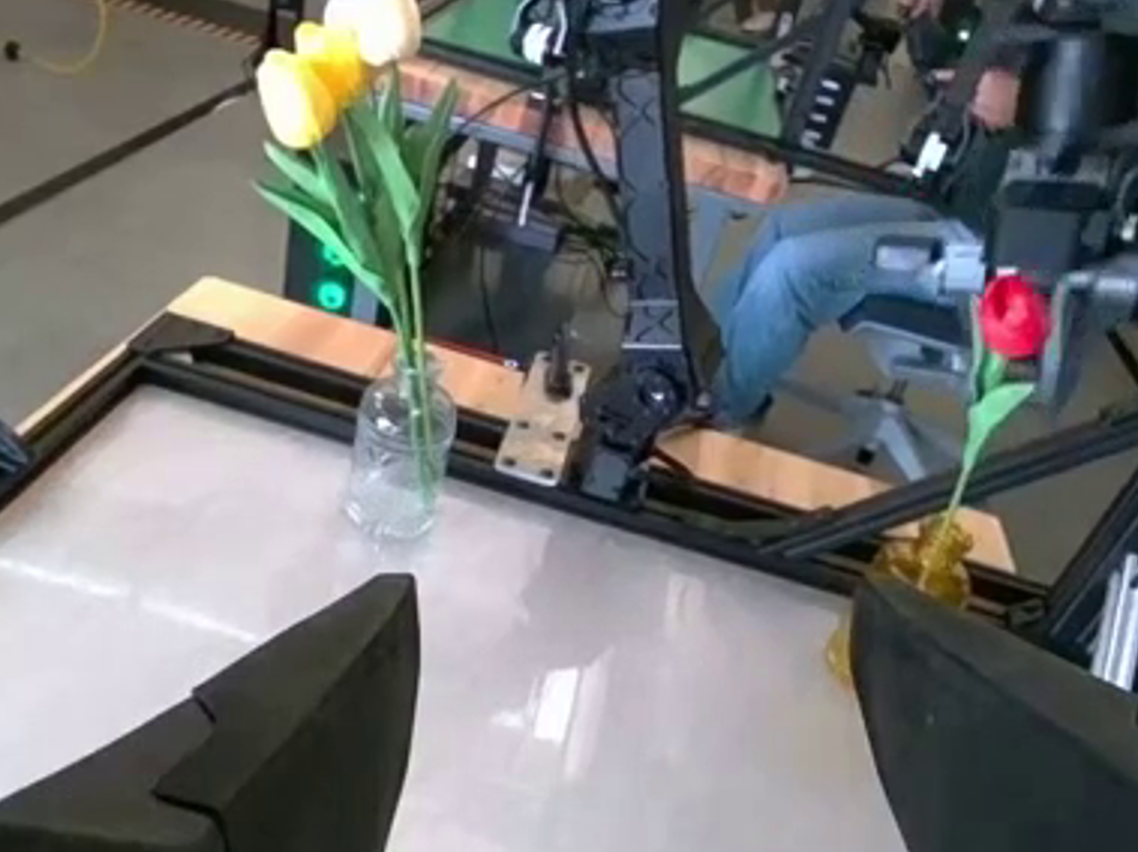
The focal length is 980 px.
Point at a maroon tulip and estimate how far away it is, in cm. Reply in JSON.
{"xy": [1016, 325], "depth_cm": 50.4}
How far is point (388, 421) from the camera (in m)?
0.63
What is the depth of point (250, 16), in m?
4.75
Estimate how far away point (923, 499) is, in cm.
69.6
